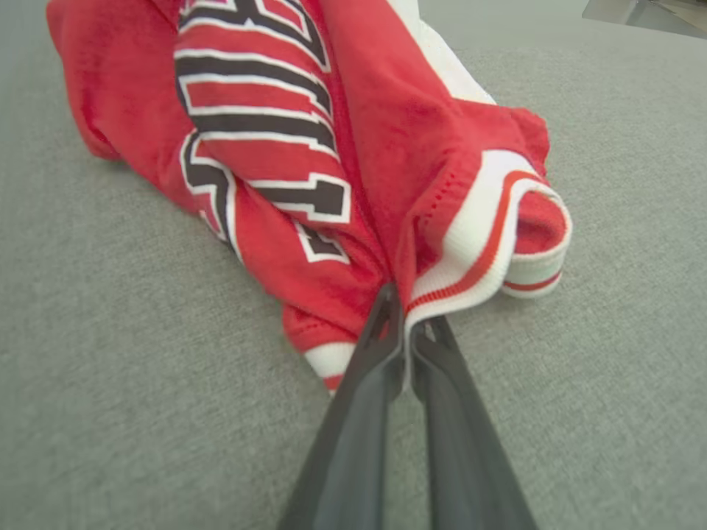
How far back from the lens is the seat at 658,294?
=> Approx. 4.6 inches
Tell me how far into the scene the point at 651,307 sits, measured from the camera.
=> Approx. 4.5 inches
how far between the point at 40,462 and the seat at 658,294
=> Approx. 7.4 inches
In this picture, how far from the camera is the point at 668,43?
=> Approx. 11.2 inches
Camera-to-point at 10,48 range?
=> Approx. 7.7 inches
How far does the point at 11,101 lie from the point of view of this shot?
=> Approx. 6.6 inches
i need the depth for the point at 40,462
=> Approx. 3.4 inches
